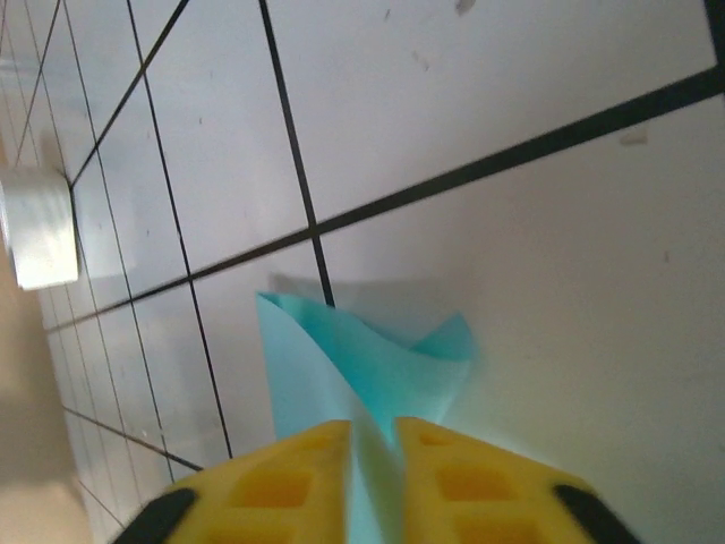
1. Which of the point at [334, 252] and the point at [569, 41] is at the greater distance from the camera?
The point at [334, 252]
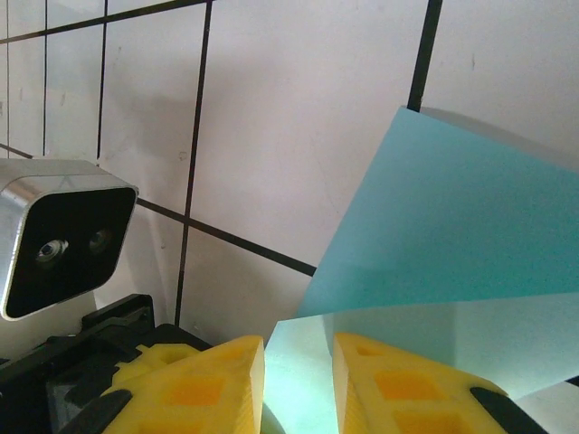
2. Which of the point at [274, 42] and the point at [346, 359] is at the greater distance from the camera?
The point at [274, 42]
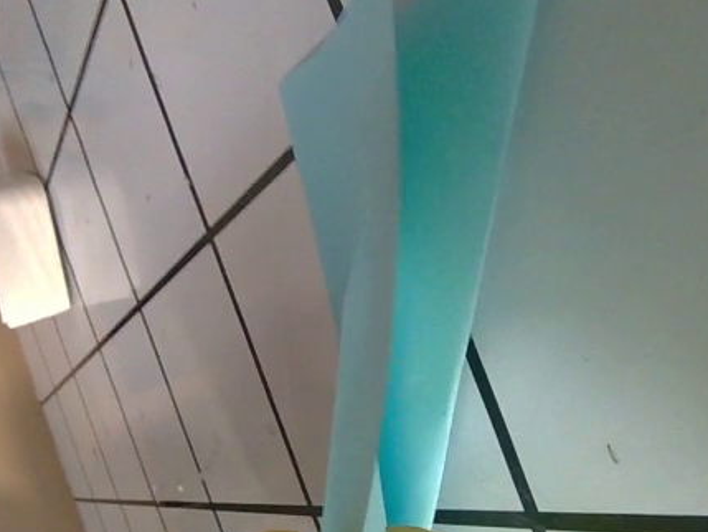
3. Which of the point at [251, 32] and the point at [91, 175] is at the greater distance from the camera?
The point at [91, 175]
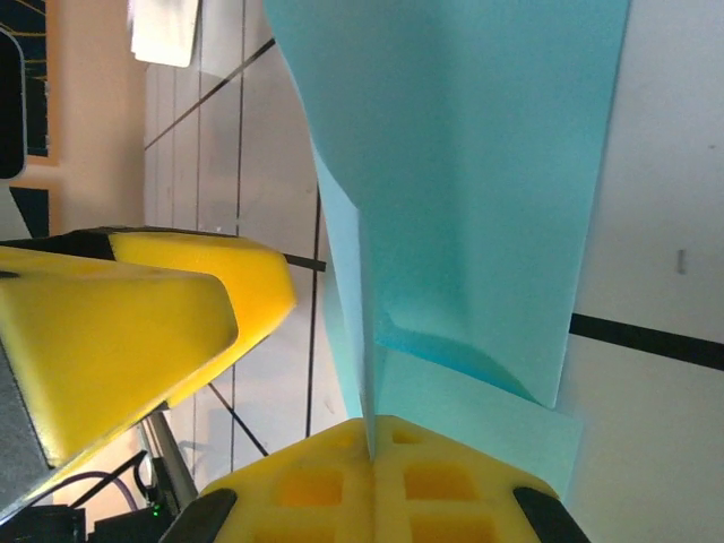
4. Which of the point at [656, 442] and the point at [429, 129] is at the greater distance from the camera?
The point at [429, 129]
